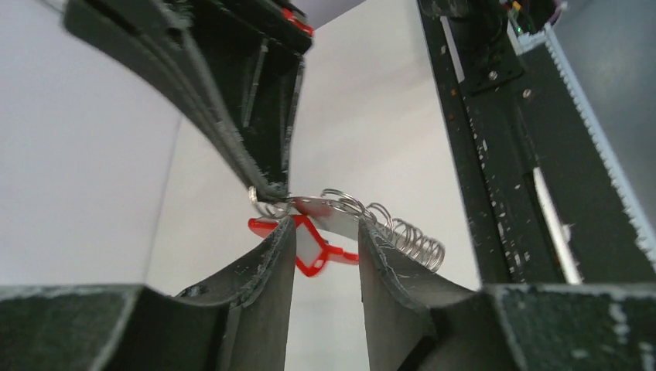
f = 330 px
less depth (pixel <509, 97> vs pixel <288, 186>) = Pixel <288, 186>.
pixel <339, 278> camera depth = 48.7 cm.
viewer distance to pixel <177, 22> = 13.4 cm.
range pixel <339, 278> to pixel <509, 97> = 34.4 cm.
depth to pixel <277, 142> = 16.1 cm.
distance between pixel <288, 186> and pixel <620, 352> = 13.5 cm.
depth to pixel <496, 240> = 39.2 cm.
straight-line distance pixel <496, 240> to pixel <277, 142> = 33.2 cm.
